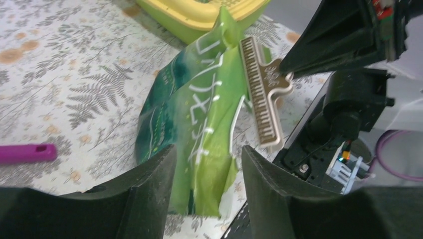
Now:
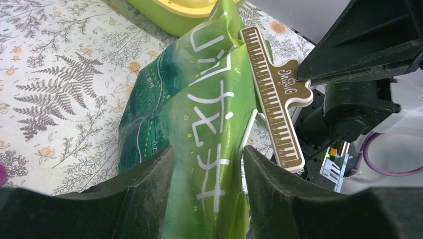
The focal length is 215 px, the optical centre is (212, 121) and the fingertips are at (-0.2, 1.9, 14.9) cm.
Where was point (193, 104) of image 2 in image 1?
[192, 92]
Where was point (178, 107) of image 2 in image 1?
[182, 95]
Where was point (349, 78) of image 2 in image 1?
[326, 69]
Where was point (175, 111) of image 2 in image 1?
[179, 99]
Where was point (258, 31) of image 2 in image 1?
[253, 39]
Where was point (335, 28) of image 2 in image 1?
[310, 27]
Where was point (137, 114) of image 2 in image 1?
[153, 105]
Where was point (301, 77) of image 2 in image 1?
[281, 71]
